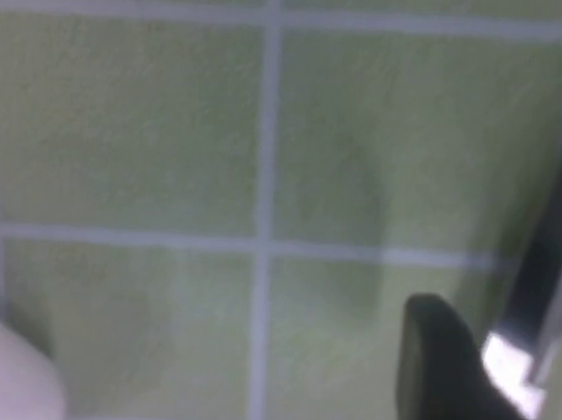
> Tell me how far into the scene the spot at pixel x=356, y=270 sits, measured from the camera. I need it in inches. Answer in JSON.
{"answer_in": 6.1}
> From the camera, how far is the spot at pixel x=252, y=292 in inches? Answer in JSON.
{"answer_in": 6.2}
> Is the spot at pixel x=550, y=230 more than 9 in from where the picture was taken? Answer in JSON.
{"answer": false}
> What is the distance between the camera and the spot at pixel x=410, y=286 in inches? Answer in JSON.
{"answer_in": 6.2}
